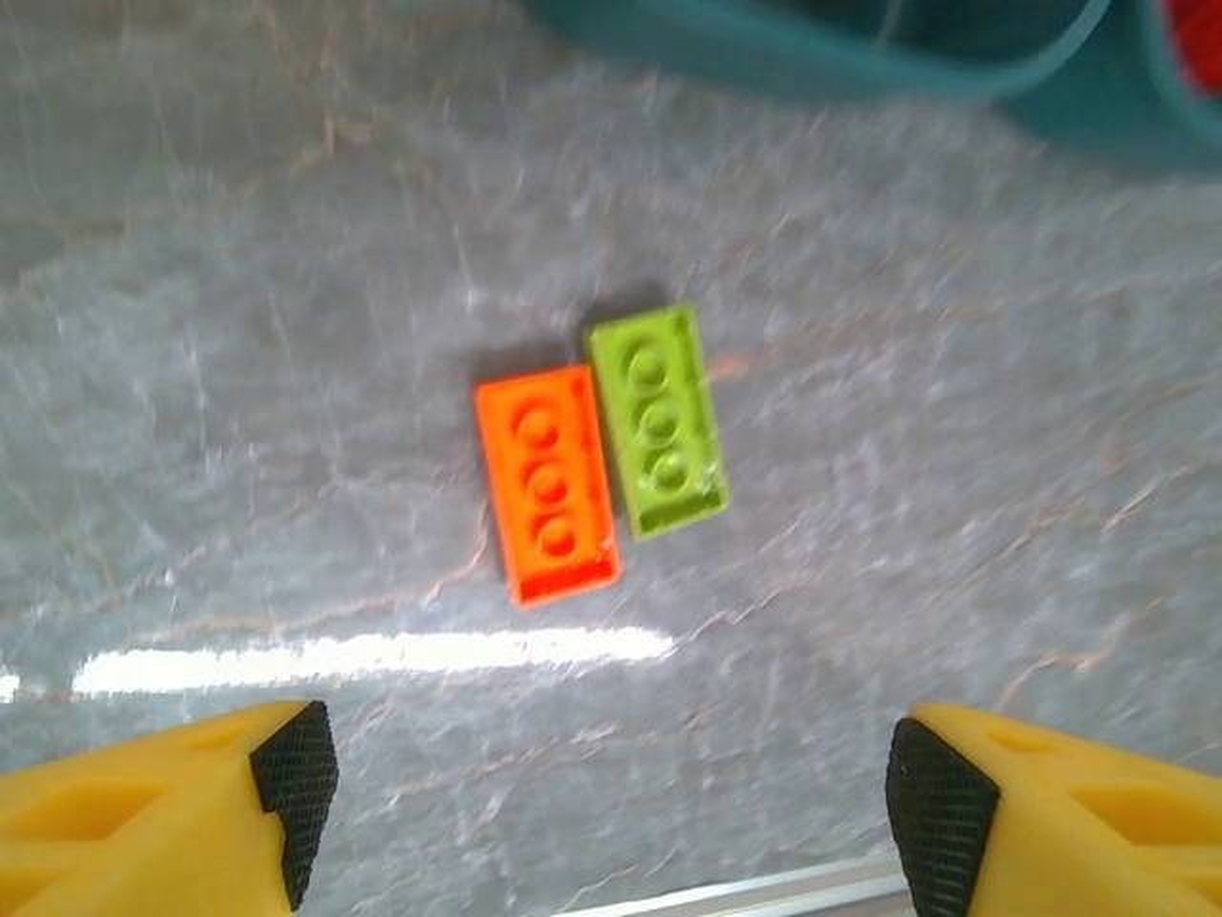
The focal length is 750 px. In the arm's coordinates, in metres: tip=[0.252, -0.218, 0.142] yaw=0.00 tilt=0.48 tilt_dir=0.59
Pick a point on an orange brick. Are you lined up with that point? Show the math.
Orange brick: pixel (537, 419)
Where the gripper would land: (428, 505)
Error right in the image ≈ 0.029 m
Error up in the image ≈ 0.024 m
Image right, in the arm's axes = (cos(yaw), sin(yaw)) = (cos(0.00), sin(0.00)) = (1.000, 0.000)
Image up, in the arm's axes = (-sin(yaw), cos(yaw)) = (0.000, 1.000)
Move = error right · image right + error up · image up = 0.029 · (1.000, 0.000) + 0.024 · (0.000, 1.000) = (0.029, 0.024) m
Target = tip + move = (0.252, -0.218) + (0.029, 0.024) = (0.281, -0.194) m
Length of the move = √(0.029² + 0.024²) = 0.038 m
Lined up (within 0.02 m)? 0.038 ≥ 0.02, so no
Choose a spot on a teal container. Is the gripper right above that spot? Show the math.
Teal container: pixel (791, 48)
Where the gripper would land: (428, 505)
Error right in the image ≈ 0.070 m
Error up in the image ≈ 0.107 m
Image right, in the arm's axes = (cos(yaw), sin(yaw)) = (cos(0.00), sin(0.00)) = (1.000, 0.000)
Image up, in the arm's axes = (-sin(yaw), cos(yaw)) = (0.000, 1.000)
Move = error right · image right + error up · image up = 0.070 · (1.000, 0.000) + 0.107 · (0.000, 1.000) = (0.070, 0.107) m
Target = tip + move = (0.252, -0.218) + (0.070, 0.107) = (0.322, -0.111) m
Length of the move = √(0.070² + 0.107²) = 0.128 m
Lined up (within 0.02 m)? 0.128 ≥ 0.02, so no
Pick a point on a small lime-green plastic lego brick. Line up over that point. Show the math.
Small lime-green plastic lego brick: pixel (646, 358)
Where the gripper would land: (428, 505)
Error right in the image ≈ 0.063 m
Error up in the image ≈ 0.040 m
Image right, in the arm's axes = (cos(yaw), sin(yaw)) = (cos(0.00), sin(0.00)) = (1.000, 0.000)
Image up, in the arm's axes = (-sin(yaw), cos(yaw)) = (0.000, 1.000)
Move = error right · image right + error up · image up = 0.063 · (1.000, 0.000) + 0.040 · (0.000, 1.000) = (0.063, 0.040) m
Target = tip + move = (0.252, -0.218) + (0.063, 0.040) = (0.315, -0.178) m
Length of the move = √(0.063² + 0.040²) = 0.075 m
Lined up before the move (within 0.02 m)? 0.075 ≥ 0.02, so no
